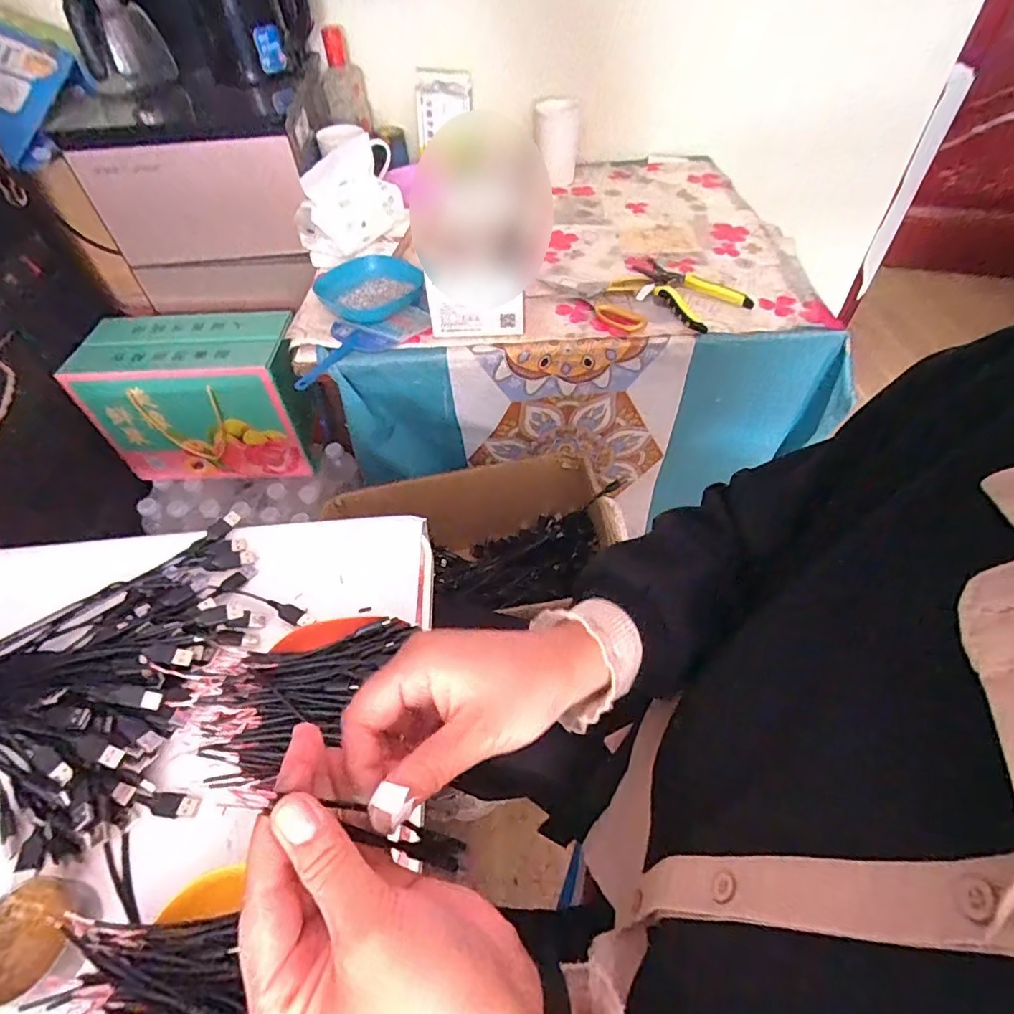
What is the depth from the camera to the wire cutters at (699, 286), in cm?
75.8
